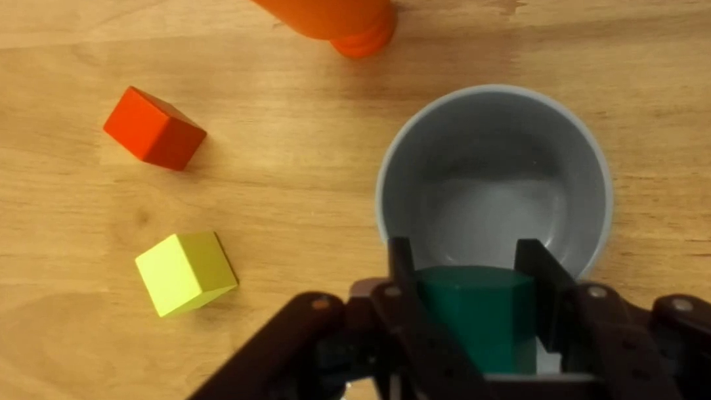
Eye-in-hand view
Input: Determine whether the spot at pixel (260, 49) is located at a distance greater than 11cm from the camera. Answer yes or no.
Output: yes
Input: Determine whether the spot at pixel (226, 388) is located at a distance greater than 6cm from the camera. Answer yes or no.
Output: yes
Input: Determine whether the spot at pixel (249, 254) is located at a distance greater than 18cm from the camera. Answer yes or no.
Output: yes
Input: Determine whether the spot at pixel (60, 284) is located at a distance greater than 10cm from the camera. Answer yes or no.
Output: yes
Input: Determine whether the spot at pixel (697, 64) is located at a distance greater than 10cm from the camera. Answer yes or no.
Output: yes
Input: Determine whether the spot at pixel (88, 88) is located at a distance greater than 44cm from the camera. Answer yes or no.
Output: no
